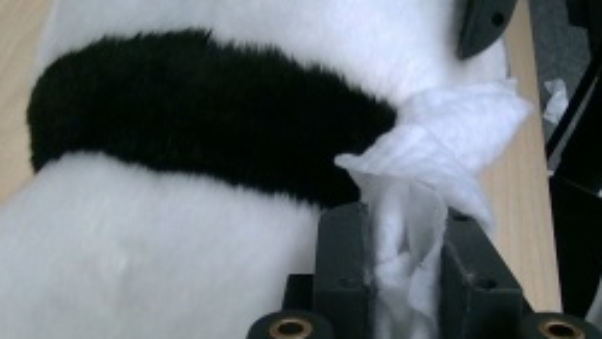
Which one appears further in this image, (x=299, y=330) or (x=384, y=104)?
(x=384, y=104)

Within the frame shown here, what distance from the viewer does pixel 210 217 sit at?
124 mm

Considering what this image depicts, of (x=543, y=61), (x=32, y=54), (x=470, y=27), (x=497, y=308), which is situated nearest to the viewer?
(x=497, y=308)

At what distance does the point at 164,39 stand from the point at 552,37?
1.386 m

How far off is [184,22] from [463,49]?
6.8 centimetres

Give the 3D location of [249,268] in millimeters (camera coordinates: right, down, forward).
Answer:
(-10, 21, 108)

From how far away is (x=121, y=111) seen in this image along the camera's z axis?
0.130 metres

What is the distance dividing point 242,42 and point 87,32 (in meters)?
0.041

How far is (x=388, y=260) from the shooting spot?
88 mm

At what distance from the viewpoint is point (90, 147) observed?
0.431 feet

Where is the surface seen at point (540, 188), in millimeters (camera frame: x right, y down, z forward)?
(120, 9, 251)

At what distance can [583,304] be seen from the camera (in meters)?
0.335

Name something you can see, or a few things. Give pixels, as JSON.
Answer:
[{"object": "white wipe", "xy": [439, 150]}]

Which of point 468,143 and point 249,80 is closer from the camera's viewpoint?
point 468,143

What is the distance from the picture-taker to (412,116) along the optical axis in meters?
0.109

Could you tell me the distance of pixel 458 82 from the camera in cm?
12.6

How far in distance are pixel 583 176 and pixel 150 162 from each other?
498 millimetres

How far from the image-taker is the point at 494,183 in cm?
25.0
